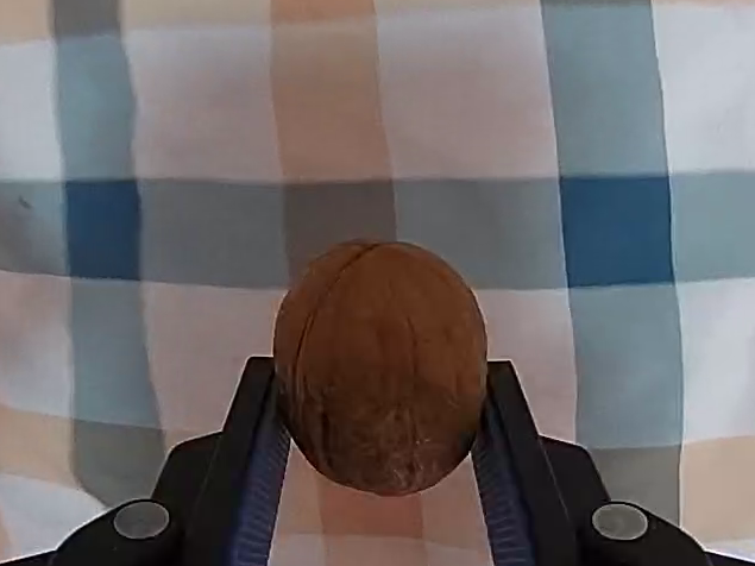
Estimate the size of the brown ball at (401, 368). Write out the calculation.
Real size ≈ 3.3 cm
Edges: (277, 368), (485, 368)
Apparent size = 485 - 277 = 208 px
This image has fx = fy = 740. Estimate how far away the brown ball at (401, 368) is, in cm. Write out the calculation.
Depth = focal length * real size / apparent size = 740 * 3.3 / 208 = 11.7 cm
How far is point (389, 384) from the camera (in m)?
0.108
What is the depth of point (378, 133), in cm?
18.6
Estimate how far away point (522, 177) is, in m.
0.180
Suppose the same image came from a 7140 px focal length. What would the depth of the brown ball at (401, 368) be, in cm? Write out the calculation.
Depth = focal length * real size / apparent size = 7140 * 3.3 / 208 = 113.3 cm
